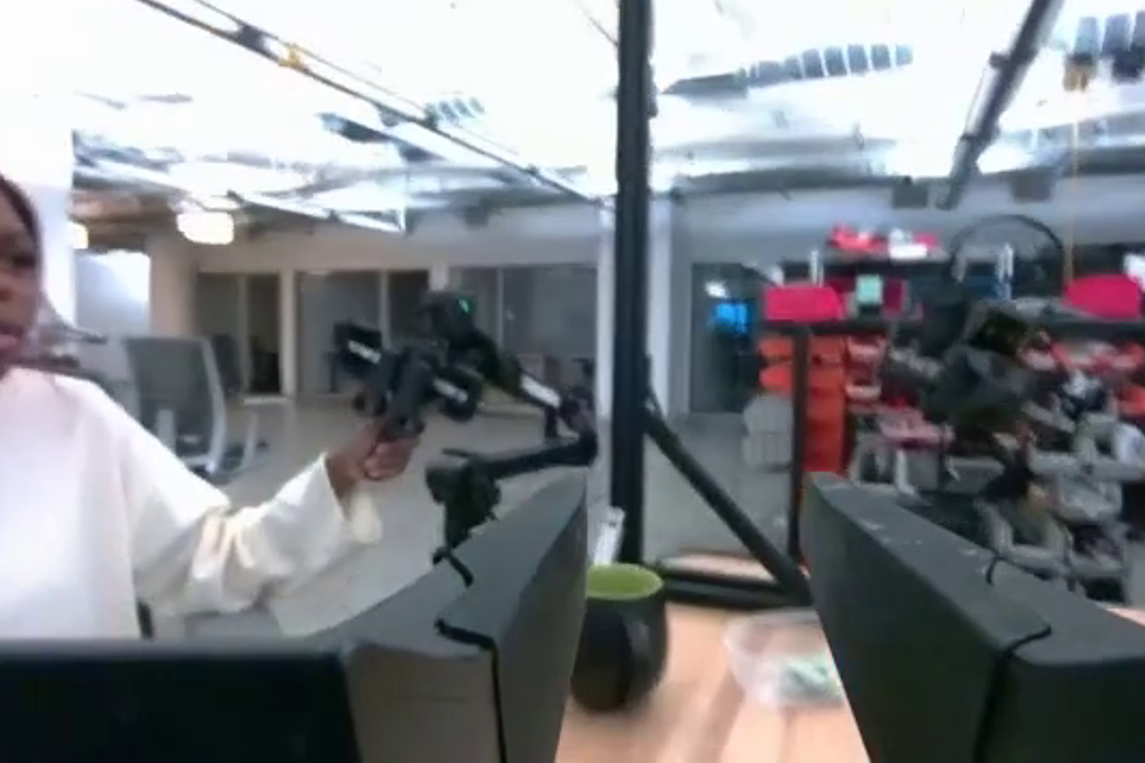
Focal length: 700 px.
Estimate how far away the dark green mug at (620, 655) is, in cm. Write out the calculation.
Real span: about 13.1 cm
Endpoints: (612, 711), (634, 566)
Span in pixels = sqrt((634 - 612)^2 + (711 - 566)^2) = 147 px
Depth = focal length * real span / span in pixels = 700 * 13.1 / 147 = 62.4 cm
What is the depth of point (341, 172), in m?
4.872
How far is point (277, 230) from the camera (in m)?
4.894
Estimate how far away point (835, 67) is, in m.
3.727
